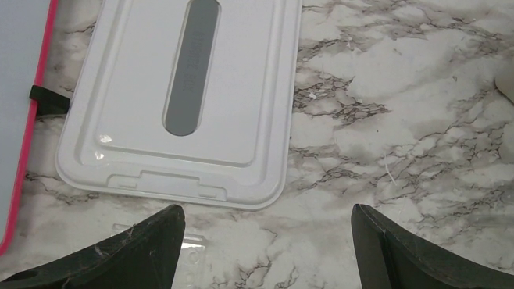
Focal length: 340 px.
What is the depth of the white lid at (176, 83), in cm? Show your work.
Real span: about 21.0 cm
Edge pixels: (82, 74), (292, 96)
Span in the image = sqrt((292 - 82)^2 + (96 - 74)^2) = 211 px
Depth = focal length * real span / span in the image = 340 * 21.0 / 211 = 33.8 cm
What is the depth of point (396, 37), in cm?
41.9
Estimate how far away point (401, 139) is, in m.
0.379
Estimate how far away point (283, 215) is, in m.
0.335
